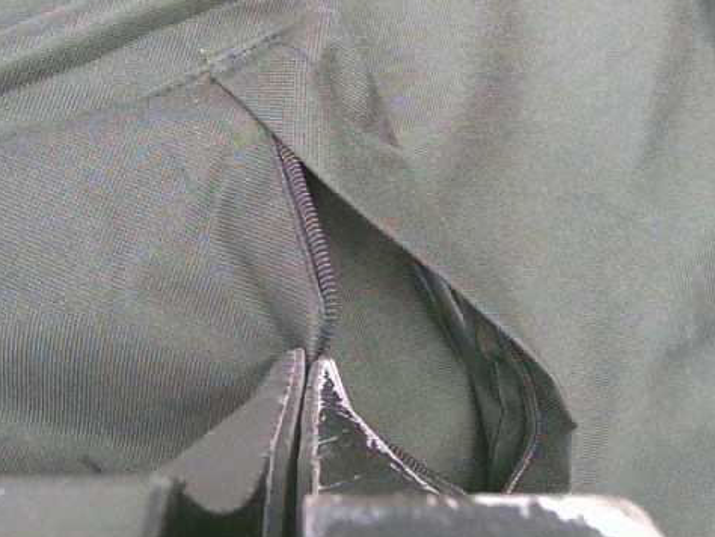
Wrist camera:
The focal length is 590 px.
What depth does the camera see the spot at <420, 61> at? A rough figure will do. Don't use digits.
Eight inches.

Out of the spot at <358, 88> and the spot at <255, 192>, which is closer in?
The spot at <255, 192>.

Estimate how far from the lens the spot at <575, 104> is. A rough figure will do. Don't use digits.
Ten inches.

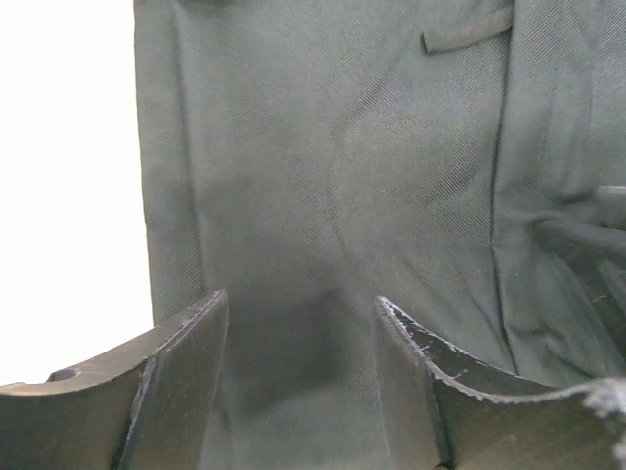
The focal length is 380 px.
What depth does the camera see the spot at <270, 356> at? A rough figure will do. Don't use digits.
Seven inches.

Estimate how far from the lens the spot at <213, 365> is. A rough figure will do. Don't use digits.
Five inches.

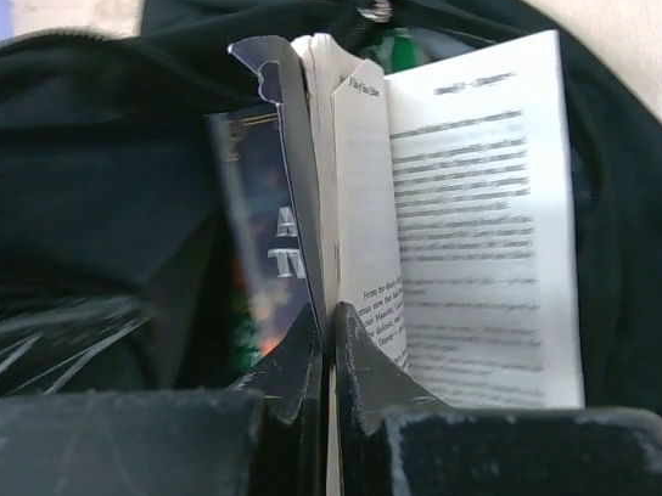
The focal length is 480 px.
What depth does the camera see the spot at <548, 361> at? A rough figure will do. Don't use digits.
Eight inches.

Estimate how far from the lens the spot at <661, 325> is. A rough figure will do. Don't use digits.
Eight inches.

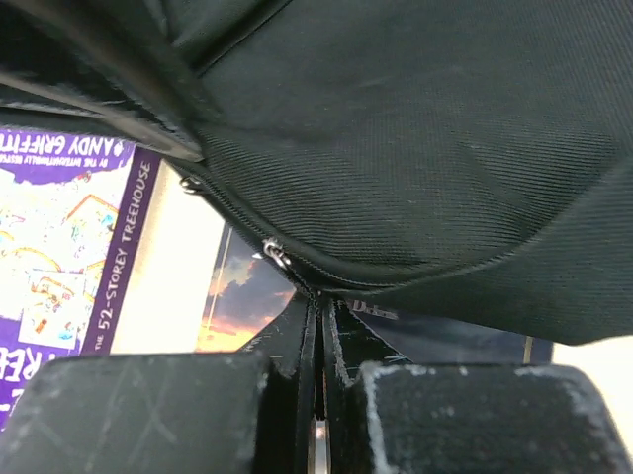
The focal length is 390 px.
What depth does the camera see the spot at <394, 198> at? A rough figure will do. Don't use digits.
Four inches.

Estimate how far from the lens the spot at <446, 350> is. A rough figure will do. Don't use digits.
Six inches.

